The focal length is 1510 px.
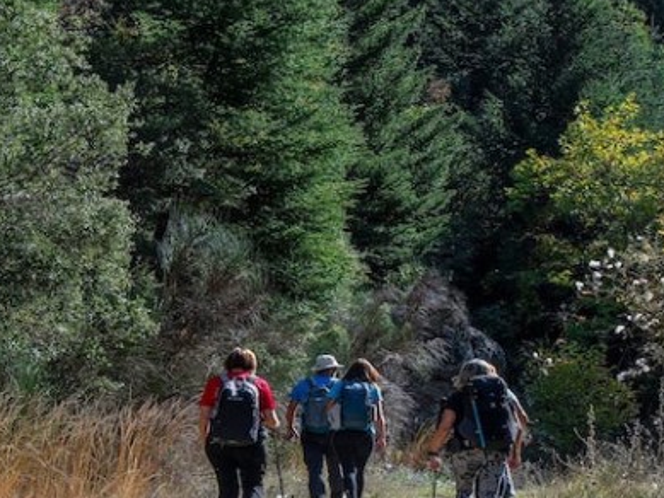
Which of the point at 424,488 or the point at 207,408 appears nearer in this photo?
the point at 207,408

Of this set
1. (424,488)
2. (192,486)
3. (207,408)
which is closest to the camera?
(207,408)

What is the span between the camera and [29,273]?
16.7 metres

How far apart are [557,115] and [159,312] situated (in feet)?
105

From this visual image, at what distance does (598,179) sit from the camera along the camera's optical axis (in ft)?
155

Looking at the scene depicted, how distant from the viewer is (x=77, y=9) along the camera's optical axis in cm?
2651

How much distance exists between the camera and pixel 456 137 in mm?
45321

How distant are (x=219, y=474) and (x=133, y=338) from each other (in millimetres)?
7151

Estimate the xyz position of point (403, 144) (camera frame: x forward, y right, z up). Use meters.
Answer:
(40.85, 1.94, 2.84)

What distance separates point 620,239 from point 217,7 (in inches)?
950

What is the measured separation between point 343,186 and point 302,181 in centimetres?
156

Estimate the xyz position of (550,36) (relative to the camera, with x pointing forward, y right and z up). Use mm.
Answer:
(52553, 7607, 7397)

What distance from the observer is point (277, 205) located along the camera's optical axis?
25797 millimetres

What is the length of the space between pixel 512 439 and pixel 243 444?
7.28 ft

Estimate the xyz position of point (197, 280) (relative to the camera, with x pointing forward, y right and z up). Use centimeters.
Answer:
(2313, -207, -48)

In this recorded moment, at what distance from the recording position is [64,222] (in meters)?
16.7

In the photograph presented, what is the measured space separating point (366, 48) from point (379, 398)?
2406cm

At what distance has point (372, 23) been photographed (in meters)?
39.7

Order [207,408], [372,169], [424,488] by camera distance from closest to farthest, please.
[207,408] < [424,488] < [372,169]

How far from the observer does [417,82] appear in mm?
39807

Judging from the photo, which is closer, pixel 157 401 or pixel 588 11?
pixel 157 401

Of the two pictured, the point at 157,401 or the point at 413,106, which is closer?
the point at 157,401

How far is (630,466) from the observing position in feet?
40.9
